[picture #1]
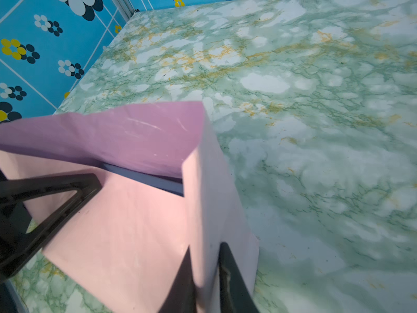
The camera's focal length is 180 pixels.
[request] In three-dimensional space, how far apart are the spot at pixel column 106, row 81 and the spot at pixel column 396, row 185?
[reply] approx 0.602 metres
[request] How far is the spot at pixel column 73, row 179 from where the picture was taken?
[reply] Approximately 0.130 metres.
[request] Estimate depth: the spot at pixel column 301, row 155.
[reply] It's roughly 0.227 metres from the lens.
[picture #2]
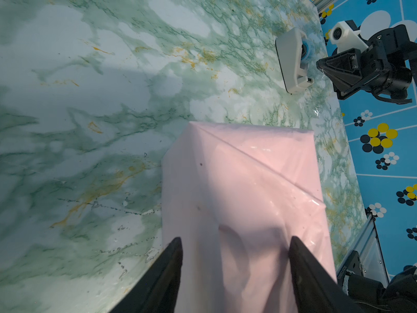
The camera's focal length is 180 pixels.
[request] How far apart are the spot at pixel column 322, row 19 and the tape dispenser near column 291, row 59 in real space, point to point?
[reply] Roughly 0.462 metres.
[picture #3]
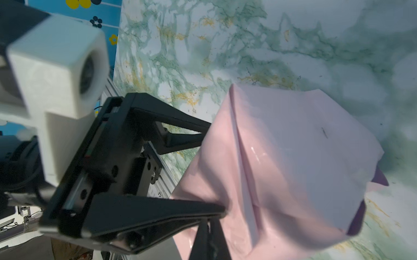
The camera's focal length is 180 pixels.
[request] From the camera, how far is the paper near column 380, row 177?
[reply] Somewhere near 0.155 metres.
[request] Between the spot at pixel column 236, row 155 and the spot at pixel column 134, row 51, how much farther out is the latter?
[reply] Something like 0.338 metres.
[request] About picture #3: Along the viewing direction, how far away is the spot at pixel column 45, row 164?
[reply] I'd say 0.102 metres.
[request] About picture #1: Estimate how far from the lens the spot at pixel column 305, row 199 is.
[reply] The depth is 0.207 metres.
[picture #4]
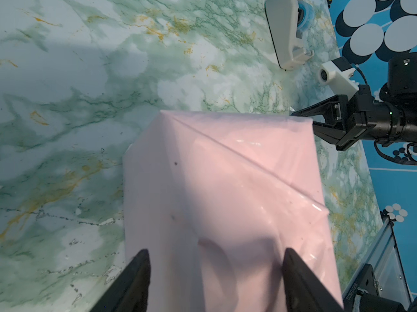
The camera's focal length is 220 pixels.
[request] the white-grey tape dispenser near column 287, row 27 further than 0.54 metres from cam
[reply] No.
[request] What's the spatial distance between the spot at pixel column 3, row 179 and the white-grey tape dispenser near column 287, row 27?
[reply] Around 0.383 metres.
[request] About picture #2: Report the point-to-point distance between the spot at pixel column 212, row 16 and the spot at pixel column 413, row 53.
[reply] My estimate is 0.371 metres.
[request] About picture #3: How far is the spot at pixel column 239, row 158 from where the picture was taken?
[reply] It's about 0.105 metres away.
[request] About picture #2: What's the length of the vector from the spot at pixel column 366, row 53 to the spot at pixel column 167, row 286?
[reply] Looks like 0.431 metres.
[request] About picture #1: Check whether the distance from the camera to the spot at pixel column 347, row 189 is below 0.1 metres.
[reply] No.
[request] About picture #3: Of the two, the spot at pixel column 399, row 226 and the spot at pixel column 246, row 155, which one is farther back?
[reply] I think the spot at pixel column 399, row 226.
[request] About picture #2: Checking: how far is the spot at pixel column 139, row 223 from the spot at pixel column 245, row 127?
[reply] Estimated: 0.139 metres.
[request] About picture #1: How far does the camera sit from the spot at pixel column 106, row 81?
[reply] Approximately 0.472 metres.
